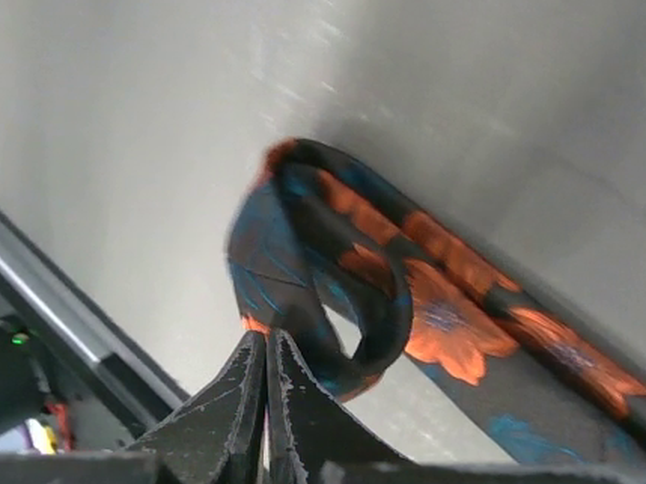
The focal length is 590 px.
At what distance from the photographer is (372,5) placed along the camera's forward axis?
0.165 metres

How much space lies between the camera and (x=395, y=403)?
206mm

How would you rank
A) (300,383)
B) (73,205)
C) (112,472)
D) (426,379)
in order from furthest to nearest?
(73,205), (426,379), (300,383), (112,472)

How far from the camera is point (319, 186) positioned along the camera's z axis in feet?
0.579

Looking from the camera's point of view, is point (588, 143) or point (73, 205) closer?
point (588, 143)

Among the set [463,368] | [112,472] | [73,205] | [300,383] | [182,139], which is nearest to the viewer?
[112,472]

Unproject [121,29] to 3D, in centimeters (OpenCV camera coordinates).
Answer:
(-7.9, -8.3, 22.6)

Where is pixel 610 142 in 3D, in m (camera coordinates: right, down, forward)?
(0.067, -0.023, 0.142)

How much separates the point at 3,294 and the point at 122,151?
0.552 feet

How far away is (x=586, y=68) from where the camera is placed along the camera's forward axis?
0.460ft

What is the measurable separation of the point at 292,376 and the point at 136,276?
18.7 centimetres

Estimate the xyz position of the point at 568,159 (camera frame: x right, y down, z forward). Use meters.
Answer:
(0.060, -0.020, 0.148)

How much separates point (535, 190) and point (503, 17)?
0.043 m

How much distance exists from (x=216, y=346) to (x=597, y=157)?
0.563ft

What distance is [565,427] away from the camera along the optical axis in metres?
0.159

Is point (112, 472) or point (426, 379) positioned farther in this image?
point (426, 379)

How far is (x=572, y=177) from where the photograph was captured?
149mm

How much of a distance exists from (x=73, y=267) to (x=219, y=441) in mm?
261

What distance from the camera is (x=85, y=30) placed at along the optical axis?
0.784 ft

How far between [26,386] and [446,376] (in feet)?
0.878

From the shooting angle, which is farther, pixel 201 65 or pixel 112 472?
pixel 201 65

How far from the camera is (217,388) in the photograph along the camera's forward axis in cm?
10.1

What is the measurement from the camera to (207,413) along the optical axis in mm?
89
